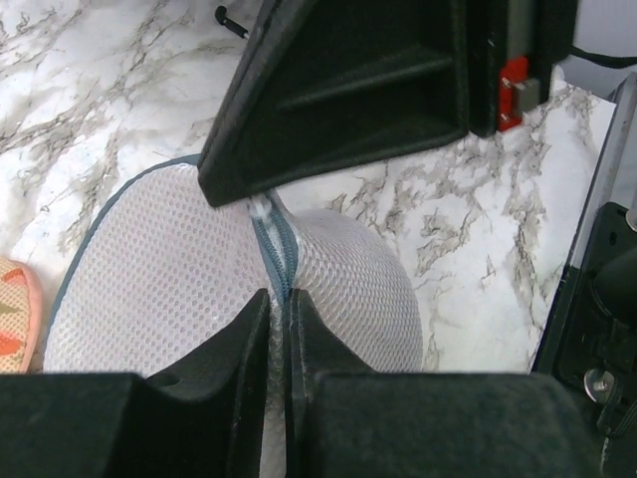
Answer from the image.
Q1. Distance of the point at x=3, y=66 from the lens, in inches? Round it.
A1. 17 in

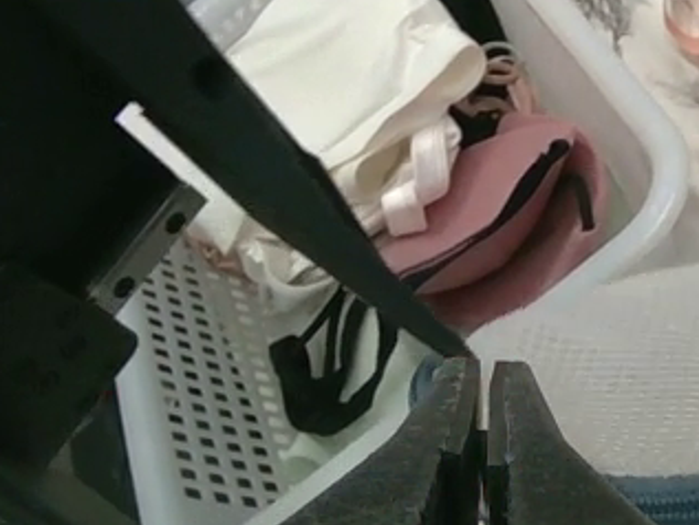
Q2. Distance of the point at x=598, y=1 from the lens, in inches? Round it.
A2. 21 in

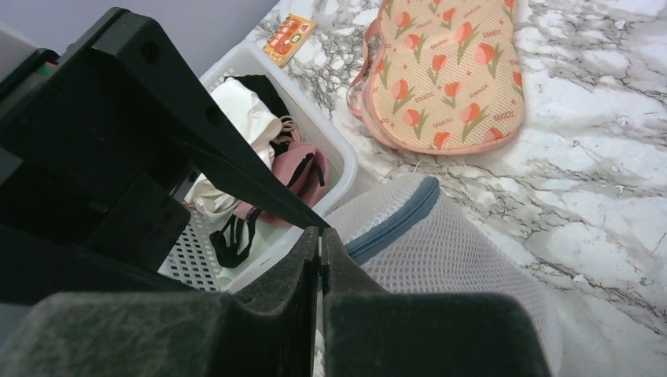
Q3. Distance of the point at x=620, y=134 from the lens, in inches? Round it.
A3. 13 in

